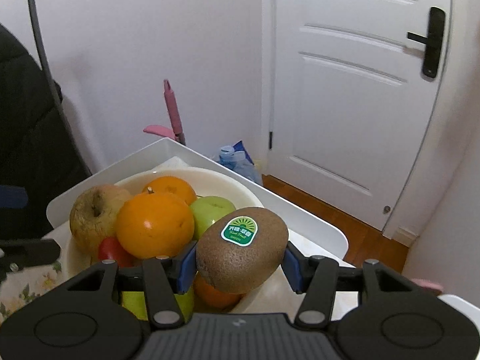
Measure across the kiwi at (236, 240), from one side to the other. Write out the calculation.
Physical span ≈ 4.0 cm
Edge pixels: (219, 219), (266, 278)
Apparent span = √((266 - 219)² + (278 - 219)²) = 75 px
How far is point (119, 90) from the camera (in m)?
0.672
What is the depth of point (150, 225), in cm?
15.5
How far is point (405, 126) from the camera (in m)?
0.817
